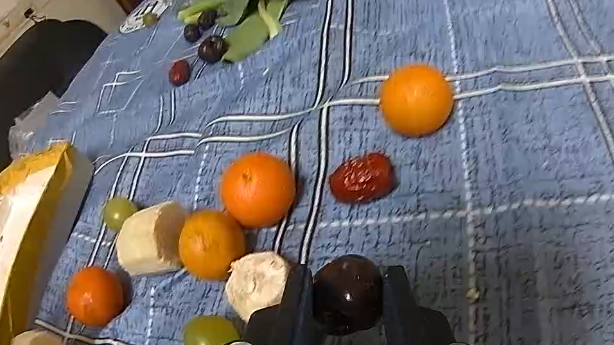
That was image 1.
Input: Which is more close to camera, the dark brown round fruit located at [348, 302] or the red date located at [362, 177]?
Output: dark brown round fruit
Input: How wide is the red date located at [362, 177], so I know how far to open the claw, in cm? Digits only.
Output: 2.1
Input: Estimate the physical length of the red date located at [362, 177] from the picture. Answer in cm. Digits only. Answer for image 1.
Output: 3.0
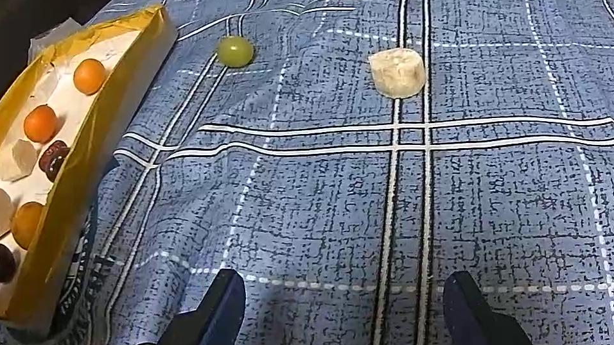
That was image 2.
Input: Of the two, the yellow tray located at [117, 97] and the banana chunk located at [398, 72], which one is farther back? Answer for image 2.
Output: yellow tray
